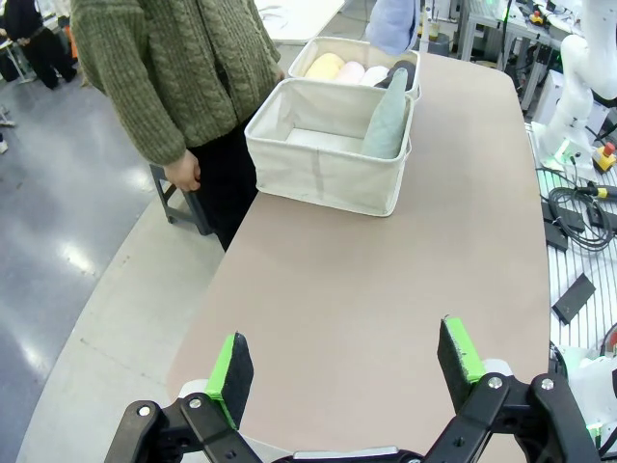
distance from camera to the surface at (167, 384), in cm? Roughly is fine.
48

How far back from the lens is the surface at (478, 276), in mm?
560

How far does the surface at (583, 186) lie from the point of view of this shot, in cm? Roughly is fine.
84

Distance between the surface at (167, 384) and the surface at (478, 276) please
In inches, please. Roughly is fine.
22

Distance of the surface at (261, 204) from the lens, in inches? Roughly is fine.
27

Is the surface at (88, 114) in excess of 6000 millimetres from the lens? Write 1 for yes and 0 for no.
0

